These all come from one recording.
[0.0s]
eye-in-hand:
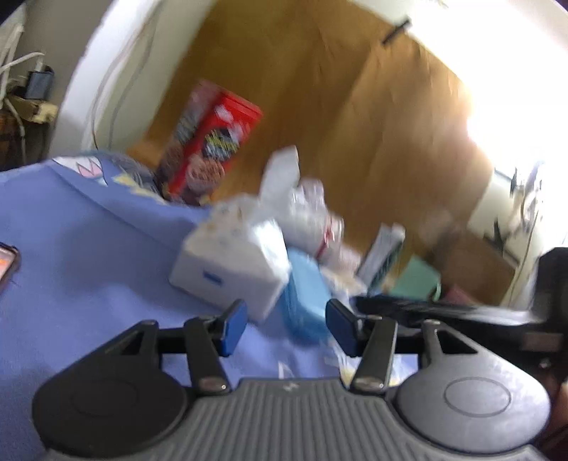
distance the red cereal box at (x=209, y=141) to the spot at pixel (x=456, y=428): 38.3 cm
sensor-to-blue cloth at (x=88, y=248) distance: 17.0 cm
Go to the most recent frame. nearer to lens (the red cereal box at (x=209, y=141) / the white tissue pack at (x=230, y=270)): The white tissue pack
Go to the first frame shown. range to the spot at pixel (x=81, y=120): 37.6 cm
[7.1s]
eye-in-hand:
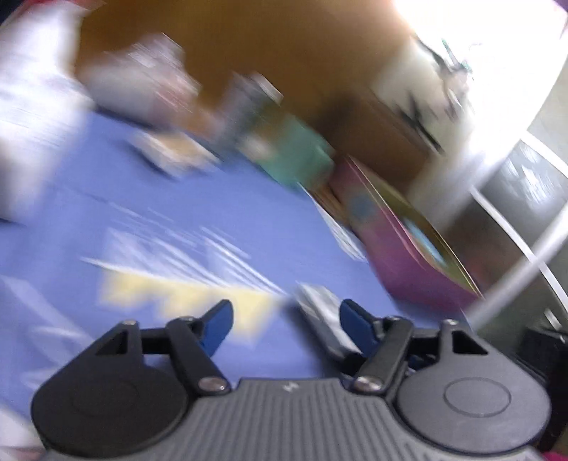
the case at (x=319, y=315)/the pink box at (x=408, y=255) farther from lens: The pink box
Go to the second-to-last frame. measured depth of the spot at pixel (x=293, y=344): 21.3 cm
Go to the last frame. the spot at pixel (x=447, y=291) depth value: 37.4 cm
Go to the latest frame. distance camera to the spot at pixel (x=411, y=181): 63.6 cm
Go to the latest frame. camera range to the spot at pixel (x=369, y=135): 50.0 cm
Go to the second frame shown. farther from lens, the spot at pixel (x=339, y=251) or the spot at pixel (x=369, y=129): The spot at pixel (x=369, y=129)
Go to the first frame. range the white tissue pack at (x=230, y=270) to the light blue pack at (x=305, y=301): 7.4 cm
